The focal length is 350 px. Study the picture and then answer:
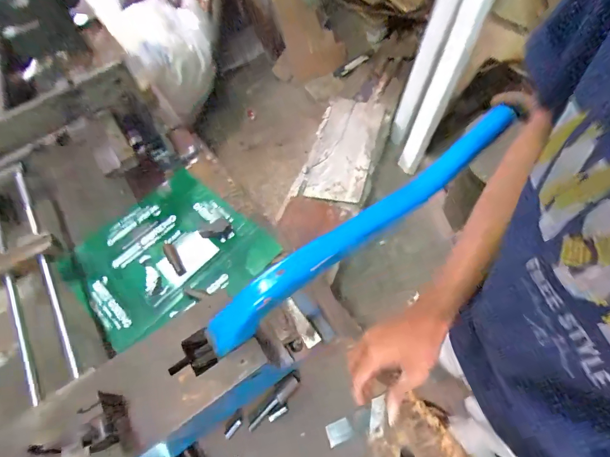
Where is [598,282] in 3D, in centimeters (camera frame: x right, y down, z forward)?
(17.8, 3.3, 21.5)

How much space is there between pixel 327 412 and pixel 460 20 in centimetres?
131.9

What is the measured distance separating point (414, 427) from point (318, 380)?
13.3 centimetres

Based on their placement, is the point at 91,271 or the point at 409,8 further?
the point at 409,8

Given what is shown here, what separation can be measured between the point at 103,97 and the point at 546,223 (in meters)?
0.679

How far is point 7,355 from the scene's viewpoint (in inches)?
21.92

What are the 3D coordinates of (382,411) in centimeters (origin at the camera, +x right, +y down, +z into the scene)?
(9.9, 23.5, 45.5)

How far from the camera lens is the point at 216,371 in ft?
1.267

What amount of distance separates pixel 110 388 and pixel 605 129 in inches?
19.39

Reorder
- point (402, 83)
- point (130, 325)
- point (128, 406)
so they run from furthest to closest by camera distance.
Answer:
point (402, 83), point (130, 325), point (128, 406)

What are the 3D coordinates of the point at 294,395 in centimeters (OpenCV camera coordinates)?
(-1.3, 22.2, 47.0)

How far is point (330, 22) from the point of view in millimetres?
2002

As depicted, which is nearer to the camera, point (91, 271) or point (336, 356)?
point (336, 356)

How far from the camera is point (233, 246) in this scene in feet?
2.031

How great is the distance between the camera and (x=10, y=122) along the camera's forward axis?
0.589m

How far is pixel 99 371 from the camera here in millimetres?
403

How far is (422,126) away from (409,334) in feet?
4.159

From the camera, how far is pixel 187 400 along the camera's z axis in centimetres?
37.5

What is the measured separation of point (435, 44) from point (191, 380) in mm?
1421

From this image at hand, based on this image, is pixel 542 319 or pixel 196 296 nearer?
pixel 542 319

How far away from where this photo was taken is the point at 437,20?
1.259m

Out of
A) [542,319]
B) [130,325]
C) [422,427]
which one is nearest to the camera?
[542,319]

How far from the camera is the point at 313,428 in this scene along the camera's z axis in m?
0.456
